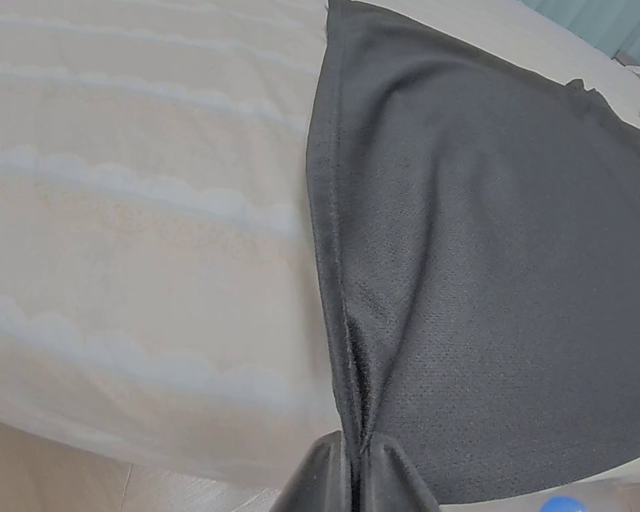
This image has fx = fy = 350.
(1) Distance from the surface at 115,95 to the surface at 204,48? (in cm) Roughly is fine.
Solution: 9 centimetres
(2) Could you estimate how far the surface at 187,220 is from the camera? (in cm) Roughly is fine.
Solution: 15 centimetres
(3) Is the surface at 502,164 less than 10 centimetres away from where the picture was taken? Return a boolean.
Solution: False
